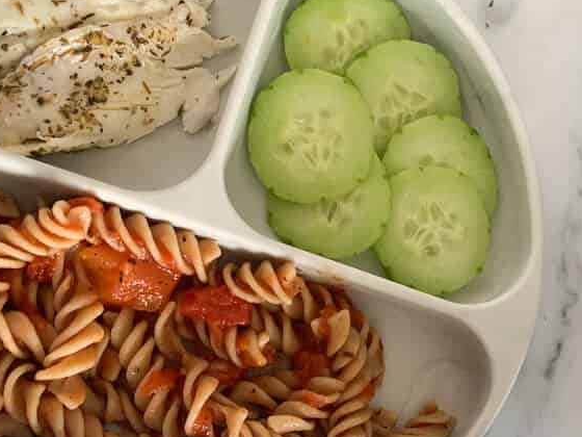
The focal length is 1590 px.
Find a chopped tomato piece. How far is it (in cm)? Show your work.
Position in the image: (126, 279)
Opposite edges: (79, 259), (168, 296)
Apparent span = √((168 − 79)² + (296 − 259)²) = 96 px
True span ≈ 2.9 cm
Depth = focal length × true span / apparent span = 1590 × 2.9 / 96 = 48.0 cm
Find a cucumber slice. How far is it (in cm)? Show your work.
Position in the image: (310, 135)
Opposite edges: (302, 71), (318, 200)
Apparent span = √((318 − 302)² + (200 − 71)²) = 130 px
True span ≈ 4.0 cm
Depth = focal length × true span / apparent span = 1590 × 4.0 / 130 = 48.9 cm
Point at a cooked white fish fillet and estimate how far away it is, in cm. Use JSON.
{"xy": [99, 87], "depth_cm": 48.5}
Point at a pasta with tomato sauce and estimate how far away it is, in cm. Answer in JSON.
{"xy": [144, 348], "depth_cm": 48.6}
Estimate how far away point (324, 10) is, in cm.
49.4
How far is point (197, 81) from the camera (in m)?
0.493
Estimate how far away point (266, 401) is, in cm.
48.8
